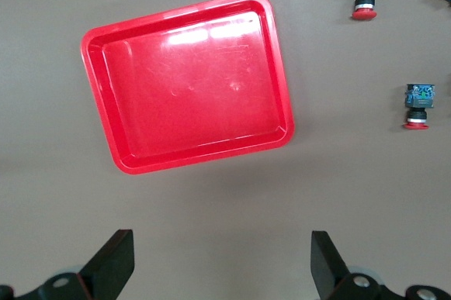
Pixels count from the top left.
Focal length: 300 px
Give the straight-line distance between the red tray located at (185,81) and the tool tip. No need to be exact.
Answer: approximately 41 centimeters
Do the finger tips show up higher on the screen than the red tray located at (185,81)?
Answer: no
